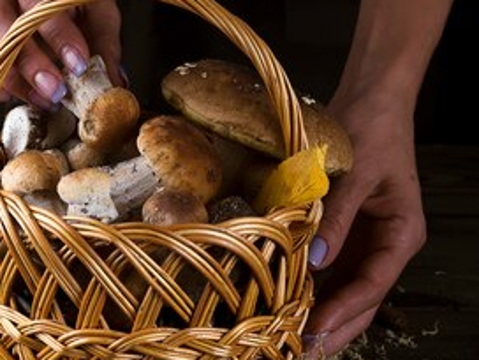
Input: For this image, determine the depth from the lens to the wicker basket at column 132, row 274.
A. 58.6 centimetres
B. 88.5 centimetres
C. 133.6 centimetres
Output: C
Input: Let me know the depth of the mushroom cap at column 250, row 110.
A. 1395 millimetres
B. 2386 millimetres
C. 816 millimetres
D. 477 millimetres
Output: A
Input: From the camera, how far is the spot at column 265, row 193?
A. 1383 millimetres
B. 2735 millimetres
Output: A
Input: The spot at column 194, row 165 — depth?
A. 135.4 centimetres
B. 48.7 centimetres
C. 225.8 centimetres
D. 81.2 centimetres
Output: A
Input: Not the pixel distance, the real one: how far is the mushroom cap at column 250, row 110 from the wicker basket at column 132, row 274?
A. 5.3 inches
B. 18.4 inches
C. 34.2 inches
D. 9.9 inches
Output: A
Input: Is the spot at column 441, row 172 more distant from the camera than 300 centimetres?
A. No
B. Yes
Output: A
